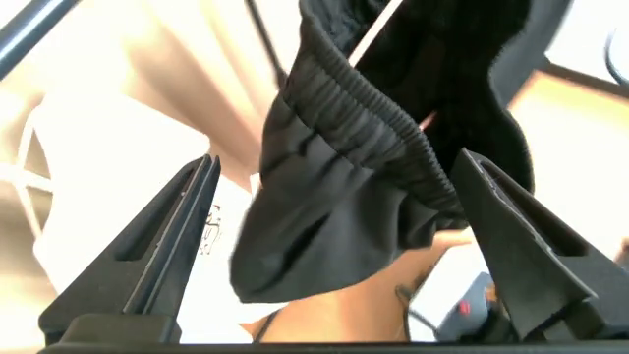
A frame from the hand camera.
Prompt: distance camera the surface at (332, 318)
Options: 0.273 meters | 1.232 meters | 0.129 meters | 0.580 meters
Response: 1.232 meters

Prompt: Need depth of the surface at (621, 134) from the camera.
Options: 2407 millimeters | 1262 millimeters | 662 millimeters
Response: 1262 millimeters

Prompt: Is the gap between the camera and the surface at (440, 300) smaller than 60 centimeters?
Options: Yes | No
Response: No

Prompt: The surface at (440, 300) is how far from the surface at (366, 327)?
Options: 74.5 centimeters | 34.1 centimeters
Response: 34.1 centimeters

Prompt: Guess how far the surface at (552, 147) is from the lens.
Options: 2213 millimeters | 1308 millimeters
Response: 1308 millimeters

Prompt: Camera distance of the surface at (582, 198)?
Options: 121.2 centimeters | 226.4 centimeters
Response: 121.2 centimeters

